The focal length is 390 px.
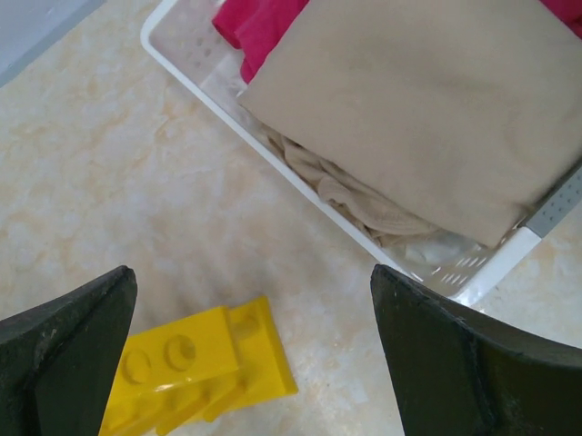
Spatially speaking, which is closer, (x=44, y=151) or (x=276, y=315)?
(x=276, y=315)

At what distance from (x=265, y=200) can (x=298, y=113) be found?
11.8cm

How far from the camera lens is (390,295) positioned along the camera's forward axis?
0.132m

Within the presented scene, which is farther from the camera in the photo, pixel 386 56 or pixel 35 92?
pixel 35 92

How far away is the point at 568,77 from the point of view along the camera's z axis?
8.53 inches

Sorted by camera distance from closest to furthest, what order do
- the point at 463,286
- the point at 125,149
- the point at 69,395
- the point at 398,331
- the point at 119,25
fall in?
the point at 69,395
the point at 398,331
the point at 463,286
the point at 125,149
the point at 119,25

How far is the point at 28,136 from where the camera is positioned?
1.319 feet

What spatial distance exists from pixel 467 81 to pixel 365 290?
162 millimetres

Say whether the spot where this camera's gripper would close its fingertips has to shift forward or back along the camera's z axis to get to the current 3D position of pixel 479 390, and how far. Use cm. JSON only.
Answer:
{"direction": "back", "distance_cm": 6.8}

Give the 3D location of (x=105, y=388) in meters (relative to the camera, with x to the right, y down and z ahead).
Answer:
(-0.057, 0.053, 0.116)

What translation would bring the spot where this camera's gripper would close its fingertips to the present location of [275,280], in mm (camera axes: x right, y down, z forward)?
(1, 30, 174)

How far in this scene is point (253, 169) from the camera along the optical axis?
1.123 feet

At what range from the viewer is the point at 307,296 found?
1.032 ft

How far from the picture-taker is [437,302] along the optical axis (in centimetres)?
11.0

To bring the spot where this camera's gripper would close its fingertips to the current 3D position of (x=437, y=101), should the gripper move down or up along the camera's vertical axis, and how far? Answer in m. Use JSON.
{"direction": "up", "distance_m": 0.086}

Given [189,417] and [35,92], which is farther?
[35,92]

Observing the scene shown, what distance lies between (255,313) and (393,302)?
0.198 metres

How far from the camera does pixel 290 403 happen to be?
11.95 inches

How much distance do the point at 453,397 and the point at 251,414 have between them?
0.841 feet

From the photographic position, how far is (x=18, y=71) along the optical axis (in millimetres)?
423

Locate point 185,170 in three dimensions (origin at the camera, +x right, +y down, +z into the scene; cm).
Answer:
(-9.7, -4.4, 35.6)

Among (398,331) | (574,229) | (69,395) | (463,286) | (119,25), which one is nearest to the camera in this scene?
(69,395)

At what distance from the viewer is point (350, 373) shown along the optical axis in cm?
29.9

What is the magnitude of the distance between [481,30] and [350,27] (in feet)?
0.223

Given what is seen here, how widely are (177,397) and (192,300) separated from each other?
78 millimetres

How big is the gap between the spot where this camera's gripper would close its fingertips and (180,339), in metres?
0.116

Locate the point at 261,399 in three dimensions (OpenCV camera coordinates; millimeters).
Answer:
(-23, 140, 300)
